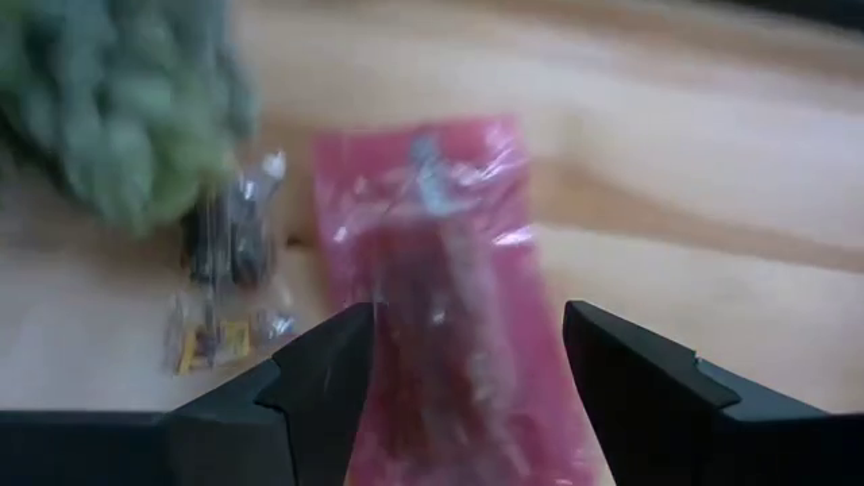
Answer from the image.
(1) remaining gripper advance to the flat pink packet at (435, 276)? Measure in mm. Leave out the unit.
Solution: 17
